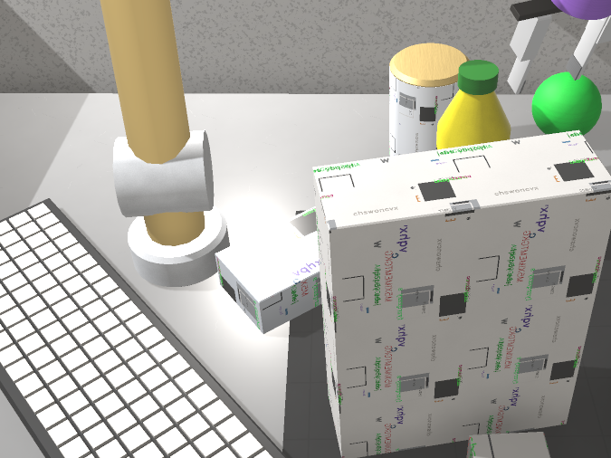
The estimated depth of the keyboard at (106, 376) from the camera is 655 mm.
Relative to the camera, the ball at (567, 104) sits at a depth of 829 mm.
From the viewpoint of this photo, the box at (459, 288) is 509 mm away.
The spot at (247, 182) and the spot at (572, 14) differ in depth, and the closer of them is the spot at (572, 14).
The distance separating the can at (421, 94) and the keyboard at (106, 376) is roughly 366 mm.
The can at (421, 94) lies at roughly 777 mm from the camera.
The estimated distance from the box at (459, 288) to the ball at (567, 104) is 389 mm.
